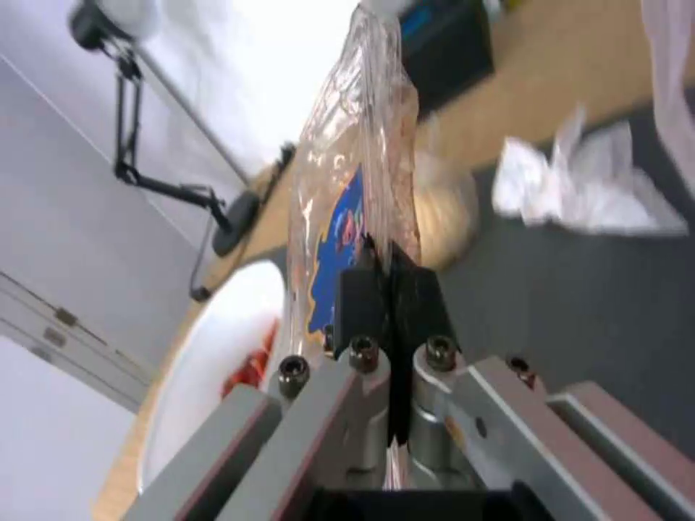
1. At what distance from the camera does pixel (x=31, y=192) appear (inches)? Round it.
36 inches
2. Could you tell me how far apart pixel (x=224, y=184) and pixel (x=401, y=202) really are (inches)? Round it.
38 inches
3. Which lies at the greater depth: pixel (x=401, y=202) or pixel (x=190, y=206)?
pixel (x=190, y=206)
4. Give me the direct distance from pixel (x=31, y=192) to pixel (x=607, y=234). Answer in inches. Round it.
48 inches
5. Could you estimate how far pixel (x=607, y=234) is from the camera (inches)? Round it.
11 inches
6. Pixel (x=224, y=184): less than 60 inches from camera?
yes
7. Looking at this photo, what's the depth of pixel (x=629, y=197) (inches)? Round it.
11 inches
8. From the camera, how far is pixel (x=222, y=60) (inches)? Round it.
32 inches
